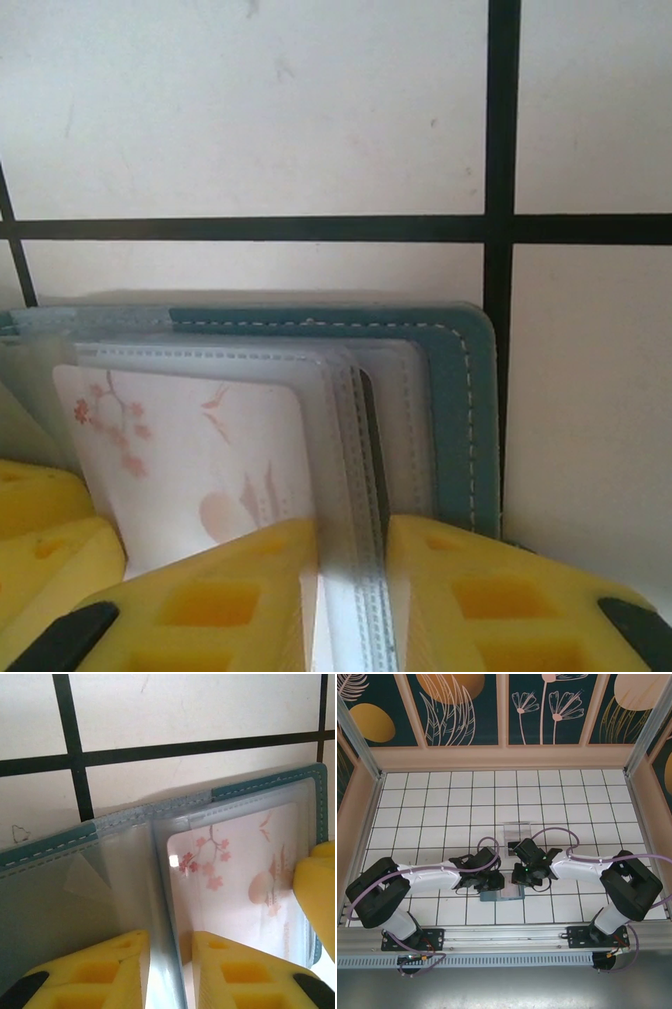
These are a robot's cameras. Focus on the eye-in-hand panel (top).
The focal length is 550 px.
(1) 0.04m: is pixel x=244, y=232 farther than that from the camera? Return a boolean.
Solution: True
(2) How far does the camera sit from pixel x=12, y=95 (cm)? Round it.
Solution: 10cm
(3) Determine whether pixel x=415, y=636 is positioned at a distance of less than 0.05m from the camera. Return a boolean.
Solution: False
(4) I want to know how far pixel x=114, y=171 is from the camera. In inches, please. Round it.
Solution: 4in
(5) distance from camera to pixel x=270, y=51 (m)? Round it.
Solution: 0.08m
